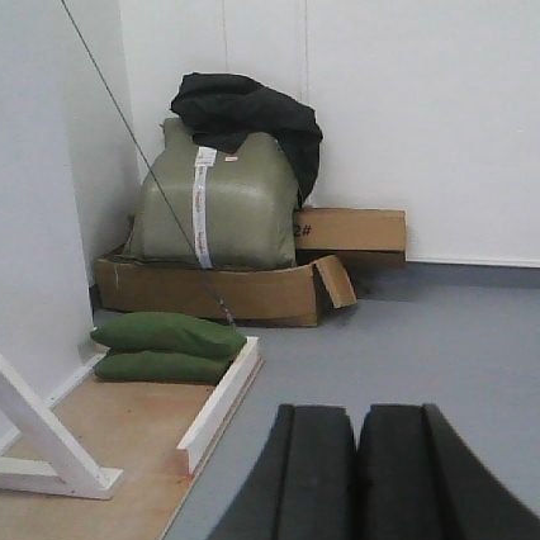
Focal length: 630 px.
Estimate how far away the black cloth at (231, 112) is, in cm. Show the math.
True span ≈ 59.8 cm
Endpoints: (182, 84), (319, 163)
Span in the image = √((319 - 182)² + (163 - 84)²) = 158 px
Distance = focal length × true span / span in the image = 630 × 59.8 / 158 = 238.4 cm
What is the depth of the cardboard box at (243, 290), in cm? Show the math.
True span ≈ 97.6 cm
Endpoints: (99, 290), (353, 290)
Span in the image = 353 - 99 = 254 px
Distance = focal length × true span / span in the image = 630 × 97.6 / 254 = 242.1 cm
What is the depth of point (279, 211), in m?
2.299
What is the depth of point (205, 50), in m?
2.589
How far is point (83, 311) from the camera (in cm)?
197.1
